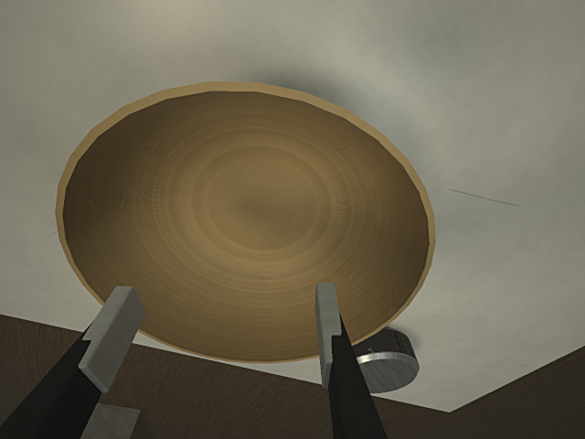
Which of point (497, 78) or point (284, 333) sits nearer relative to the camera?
point (497, 78)

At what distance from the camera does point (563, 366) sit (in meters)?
1.707

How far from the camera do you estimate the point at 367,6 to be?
0.135 m

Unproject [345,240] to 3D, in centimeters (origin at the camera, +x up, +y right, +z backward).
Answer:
(-1.5, 3.9, -20.2)

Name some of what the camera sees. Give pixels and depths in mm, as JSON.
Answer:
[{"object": "can", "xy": [387, 360], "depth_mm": 267}, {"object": "bowl", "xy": [245, 219], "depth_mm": 204}]

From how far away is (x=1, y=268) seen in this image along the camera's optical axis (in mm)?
239

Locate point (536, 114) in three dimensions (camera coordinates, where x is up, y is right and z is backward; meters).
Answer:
(0.063, 0.148, -0.165)

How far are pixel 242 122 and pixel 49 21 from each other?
107 millimetres

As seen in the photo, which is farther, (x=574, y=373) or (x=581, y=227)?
(x=574, y=373)

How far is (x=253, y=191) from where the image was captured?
19.1cm

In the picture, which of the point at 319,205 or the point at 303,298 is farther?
the point at 303,298

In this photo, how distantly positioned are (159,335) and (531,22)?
0.281 m

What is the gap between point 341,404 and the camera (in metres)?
0.075

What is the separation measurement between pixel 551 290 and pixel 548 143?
6.54 inches

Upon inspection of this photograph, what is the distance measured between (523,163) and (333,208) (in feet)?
0.428

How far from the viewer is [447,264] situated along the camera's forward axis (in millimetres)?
240

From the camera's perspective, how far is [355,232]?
0.194 m

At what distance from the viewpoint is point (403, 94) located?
158mm
